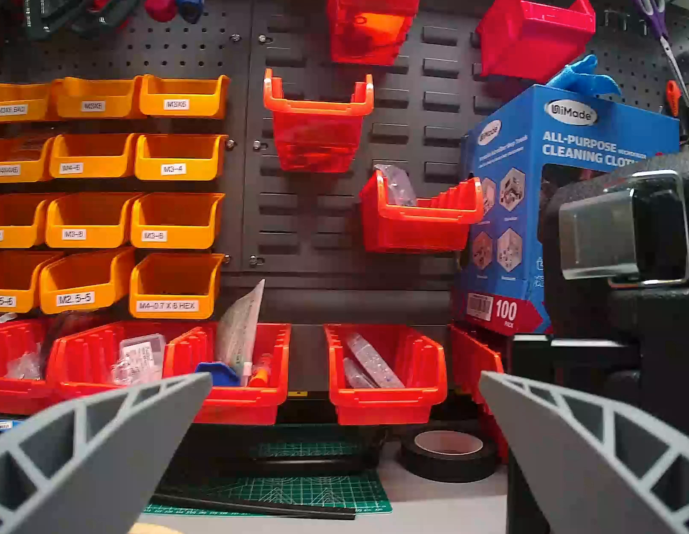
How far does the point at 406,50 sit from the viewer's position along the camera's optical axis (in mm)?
561

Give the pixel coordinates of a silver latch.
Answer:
(623,230)

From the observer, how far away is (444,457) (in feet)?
1.43

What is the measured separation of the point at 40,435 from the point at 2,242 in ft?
1.68

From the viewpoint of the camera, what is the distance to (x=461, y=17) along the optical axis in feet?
1.87

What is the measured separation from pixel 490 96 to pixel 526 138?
229 millimetres

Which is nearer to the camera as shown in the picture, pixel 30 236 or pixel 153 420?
pixel 153 420

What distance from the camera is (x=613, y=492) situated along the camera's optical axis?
6.3 centimetres

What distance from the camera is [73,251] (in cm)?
46.7

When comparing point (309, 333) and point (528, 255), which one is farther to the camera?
point (309, 333)

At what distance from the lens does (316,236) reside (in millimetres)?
541

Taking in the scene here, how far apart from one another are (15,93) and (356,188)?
454mm

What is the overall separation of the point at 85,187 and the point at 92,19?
0.19 meters

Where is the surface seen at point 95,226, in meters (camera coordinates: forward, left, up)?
(0.445, 0.281, 0.046)

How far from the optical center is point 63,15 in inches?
15.31

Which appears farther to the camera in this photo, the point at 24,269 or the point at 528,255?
the point at 24,269

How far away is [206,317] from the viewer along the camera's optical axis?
1.528ft

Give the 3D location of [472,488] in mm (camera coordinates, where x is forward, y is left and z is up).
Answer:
(403, -131, -225)
